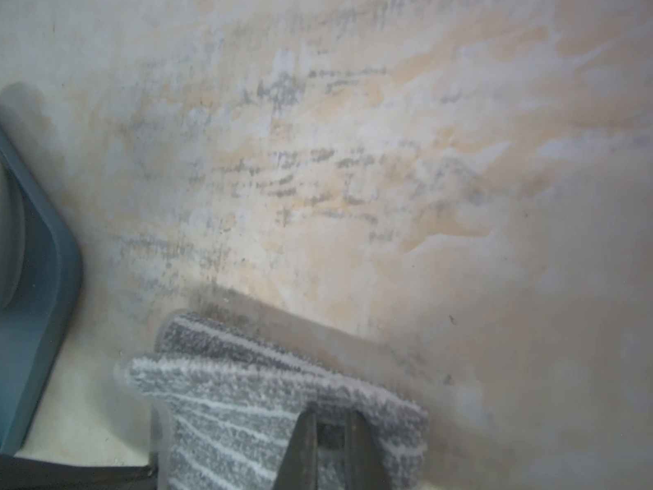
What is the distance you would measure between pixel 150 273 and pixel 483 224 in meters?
0.179

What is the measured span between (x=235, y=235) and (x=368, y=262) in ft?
0.232

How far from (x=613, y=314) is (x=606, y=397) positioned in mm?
21

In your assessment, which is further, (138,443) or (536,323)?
(138,443)

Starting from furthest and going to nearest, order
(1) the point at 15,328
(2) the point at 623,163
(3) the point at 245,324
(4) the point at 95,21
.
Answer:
(1) the point at 15,328 → (4) the point at 95,21 → (3) the point at 245,324 → (2) the point at 623,163

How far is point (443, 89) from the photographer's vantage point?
0.096 meters

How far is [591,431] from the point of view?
72 mm

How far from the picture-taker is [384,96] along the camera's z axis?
106mm

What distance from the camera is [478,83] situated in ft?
0.297

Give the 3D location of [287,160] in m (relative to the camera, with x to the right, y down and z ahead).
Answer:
(-0.018, -0.036, 0.127)

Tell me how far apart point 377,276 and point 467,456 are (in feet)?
0.201

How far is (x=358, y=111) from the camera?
0.365 feet

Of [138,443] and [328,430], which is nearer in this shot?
[328,430]

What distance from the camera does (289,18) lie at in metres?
0.131

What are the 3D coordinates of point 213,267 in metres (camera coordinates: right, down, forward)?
(-0.058, 0.011, 0.146)

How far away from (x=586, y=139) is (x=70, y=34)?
34.7 cm

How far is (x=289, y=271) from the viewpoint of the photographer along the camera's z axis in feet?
0.403

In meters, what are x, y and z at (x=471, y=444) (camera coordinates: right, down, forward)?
(0.047, 0.060, 0.085)

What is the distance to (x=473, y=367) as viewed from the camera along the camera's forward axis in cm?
8.6

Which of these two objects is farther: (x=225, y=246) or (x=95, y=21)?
(x=95, y=21)

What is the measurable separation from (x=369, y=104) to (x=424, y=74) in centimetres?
2.2

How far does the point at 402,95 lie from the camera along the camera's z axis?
0.103m

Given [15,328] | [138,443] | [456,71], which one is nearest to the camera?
[456,71]
